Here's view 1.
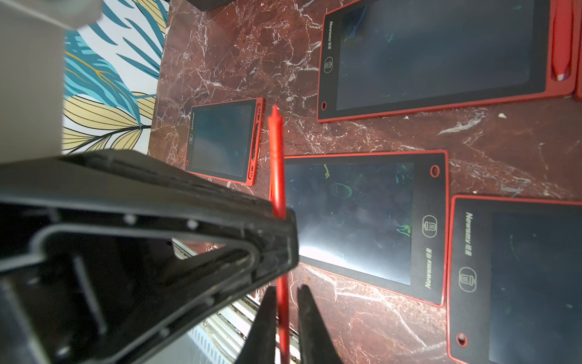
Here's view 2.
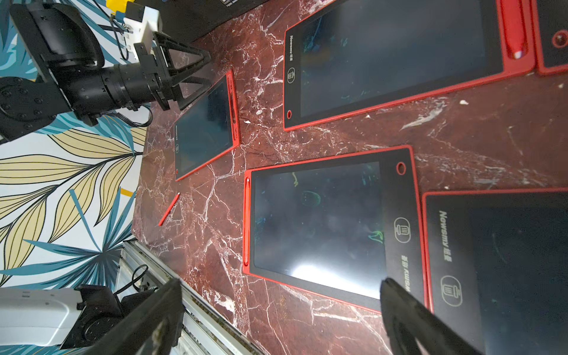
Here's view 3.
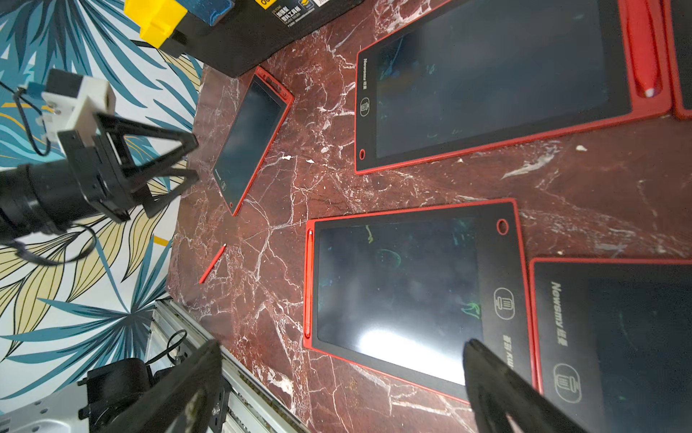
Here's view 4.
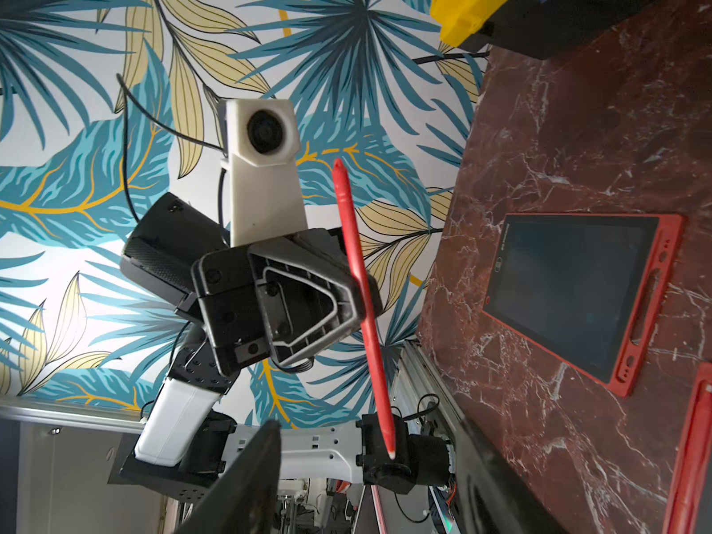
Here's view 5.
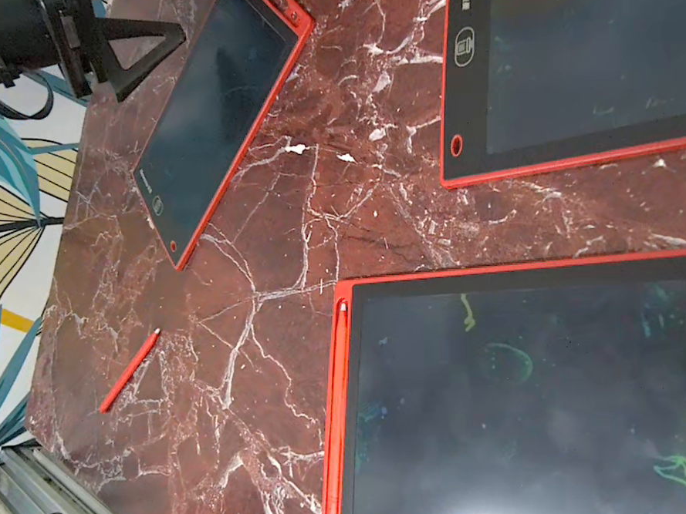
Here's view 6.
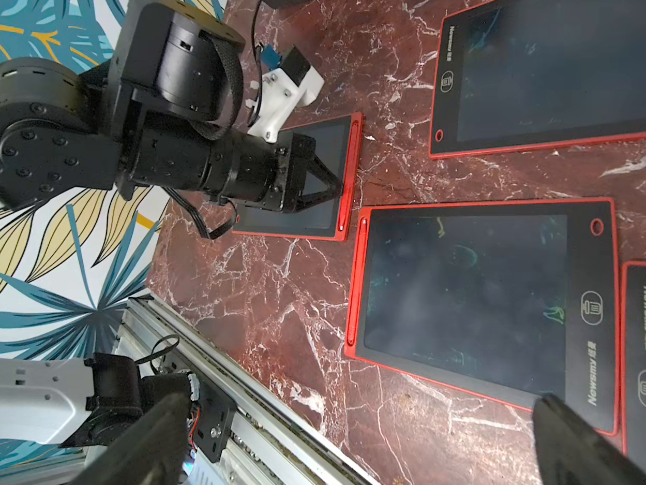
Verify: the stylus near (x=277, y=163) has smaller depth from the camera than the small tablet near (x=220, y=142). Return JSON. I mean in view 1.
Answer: {"result": true}
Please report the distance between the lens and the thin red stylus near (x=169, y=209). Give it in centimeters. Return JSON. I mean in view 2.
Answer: {"result_cm": 46.7}
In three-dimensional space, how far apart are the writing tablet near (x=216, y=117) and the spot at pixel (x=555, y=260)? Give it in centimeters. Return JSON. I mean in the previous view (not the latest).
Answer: {"result_cm": 32.3}
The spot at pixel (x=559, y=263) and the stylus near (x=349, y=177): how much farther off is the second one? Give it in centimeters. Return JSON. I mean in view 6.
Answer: {"result_cm": 15.4}
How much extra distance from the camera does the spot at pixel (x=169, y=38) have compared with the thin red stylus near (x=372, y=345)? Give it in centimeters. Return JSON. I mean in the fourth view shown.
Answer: {"result_cm": 45.2}
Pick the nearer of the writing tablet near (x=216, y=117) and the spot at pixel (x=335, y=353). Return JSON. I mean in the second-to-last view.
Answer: {"result": "spot at pixel (x=335, y=353)"}
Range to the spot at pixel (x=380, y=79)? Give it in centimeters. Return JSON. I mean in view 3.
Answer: {"result_cm": 27.1}
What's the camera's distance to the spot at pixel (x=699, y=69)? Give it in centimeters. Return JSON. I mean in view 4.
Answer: {"result_cm": 22.8}
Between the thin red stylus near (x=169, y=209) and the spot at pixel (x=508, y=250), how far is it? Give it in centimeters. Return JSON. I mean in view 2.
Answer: {"result_cm": 53.2}
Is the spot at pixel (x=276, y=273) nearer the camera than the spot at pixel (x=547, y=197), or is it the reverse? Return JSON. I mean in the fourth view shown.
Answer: {"result": "spot at pixel (x=276, y=273)"}
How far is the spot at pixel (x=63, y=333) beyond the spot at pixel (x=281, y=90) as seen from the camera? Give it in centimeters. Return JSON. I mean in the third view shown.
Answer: {"result_cm": 12.2}
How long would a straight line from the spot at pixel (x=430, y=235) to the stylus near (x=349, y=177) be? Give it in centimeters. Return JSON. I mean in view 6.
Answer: {"result_cm": 12.3}
